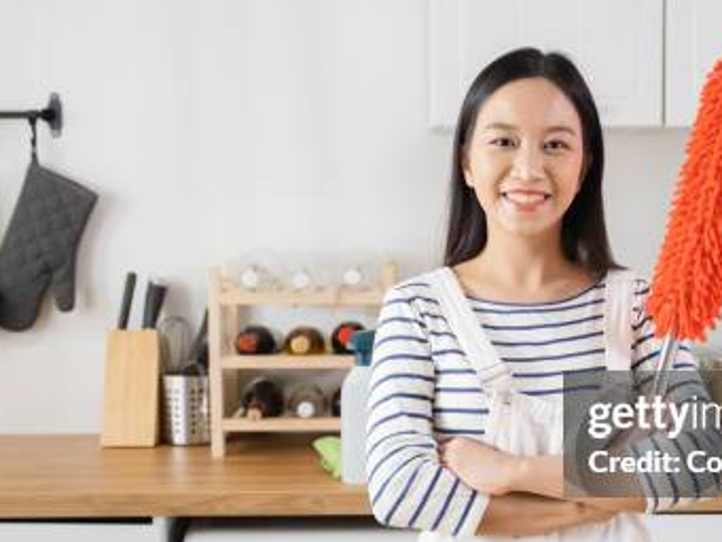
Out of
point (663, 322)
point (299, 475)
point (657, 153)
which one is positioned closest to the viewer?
point (663, 322)

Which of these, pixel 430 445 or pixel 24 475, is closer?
pixel 430 445

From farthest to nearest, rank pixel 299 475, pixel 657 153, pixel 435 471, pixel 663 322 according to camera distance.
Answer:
pixel 657 153
pixel 299 475
pixel 435 471
pixel 663 322

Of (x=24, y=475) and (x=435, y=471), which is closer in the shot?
(x=435, y=471)

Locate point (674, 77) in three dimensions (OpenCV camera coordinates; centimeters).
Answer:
(59, -37, 223)

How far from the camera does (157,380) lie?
7.99ft

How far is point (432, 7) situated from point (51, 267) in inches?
38.7

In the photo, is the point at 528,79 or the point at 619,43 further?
the point at 619,43

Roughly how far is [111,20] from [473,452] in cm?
161

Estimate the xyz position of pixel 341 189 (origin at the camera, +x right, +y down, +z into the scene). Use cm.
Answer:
(-4, -17, 257)

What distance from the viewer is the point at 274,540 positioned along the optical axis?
2.05 meters

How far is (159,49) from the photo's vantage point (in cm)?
258

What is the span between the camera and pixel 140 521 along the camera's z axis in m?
2.11

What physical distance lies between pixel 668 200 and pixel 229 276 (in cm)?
95

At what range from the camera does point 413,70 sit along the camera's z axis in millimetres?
2550

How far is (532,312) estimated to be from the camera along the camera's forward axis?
1.39 metres

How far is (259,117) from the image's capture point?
257 centimetres

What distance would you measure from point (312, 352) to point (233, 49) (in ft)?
2.22

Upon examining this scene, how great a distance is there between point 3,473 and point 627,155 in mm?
1406

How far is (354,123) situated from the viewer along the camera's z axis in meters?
2.57

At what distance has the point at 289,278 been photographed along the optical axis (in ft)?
8.03

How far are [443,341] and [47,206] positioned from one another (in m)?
1.43

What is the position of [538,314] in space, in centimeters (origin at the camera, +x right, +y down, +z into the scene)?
(21, 5, 139)
